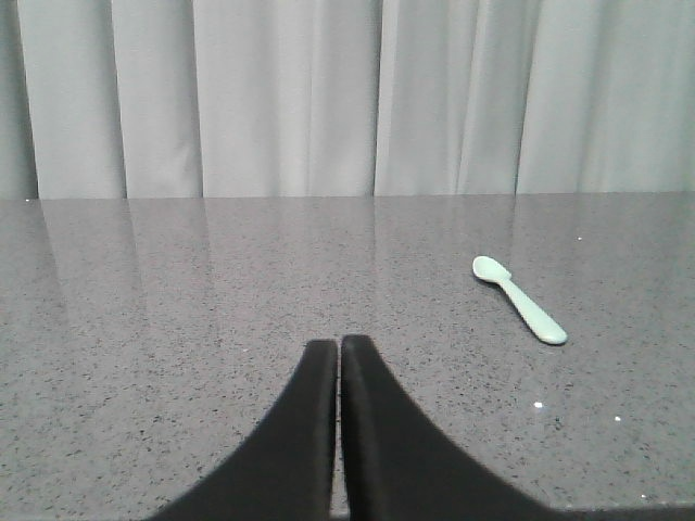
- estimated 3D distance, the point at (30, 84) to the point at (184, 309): 0.54 m
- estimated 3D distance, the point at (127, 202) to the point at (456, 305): 0.56 m
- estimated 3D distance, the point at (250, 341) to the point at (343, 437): 0.32 m
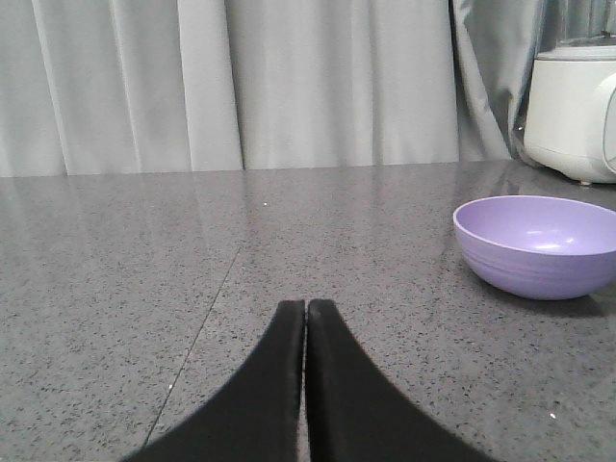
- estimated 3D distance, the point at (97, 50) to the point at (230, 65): 0.23 m
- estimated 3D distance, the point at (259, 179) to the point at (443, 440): 0.74 m
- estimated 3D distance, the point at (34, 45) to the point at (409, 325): 0.80 m
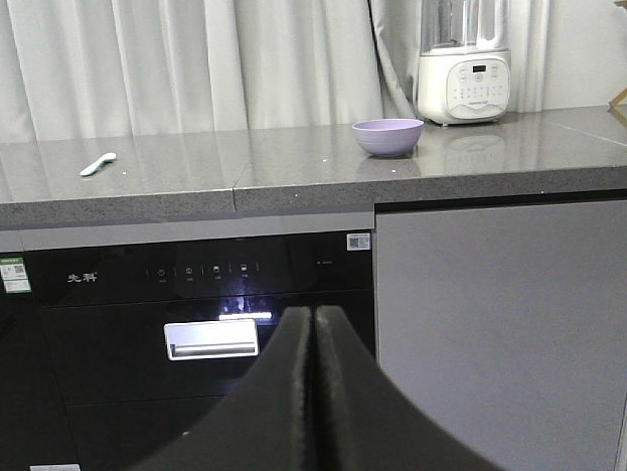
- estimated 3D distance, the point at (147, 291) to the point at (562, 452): 0.86 m
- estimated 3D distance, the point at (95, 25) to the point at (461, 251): 1.11 m
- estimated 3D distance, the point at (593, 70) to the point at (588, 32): 0.10 m
